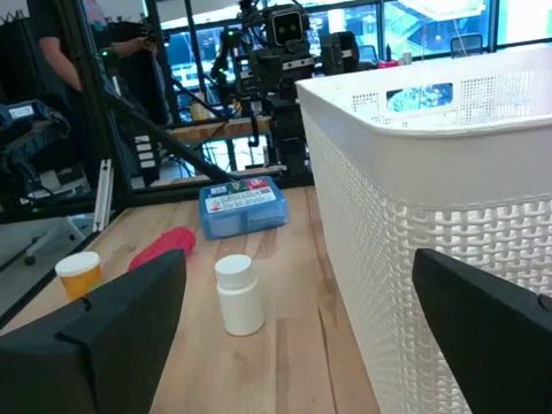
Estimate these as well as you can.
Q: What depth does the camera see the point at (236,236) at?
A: approximately 58.9 cm
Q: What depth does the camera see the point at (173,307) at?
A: approximately 9.4 cm
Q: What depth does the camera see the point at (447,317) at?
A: approximately 9.1 cm
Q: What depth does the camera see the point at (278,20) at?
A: approximately 55.0 cm
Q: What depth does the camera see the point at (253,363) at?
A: approximately 33.1 cm
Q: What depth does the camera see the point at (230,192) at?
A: approximately 65.4 cm
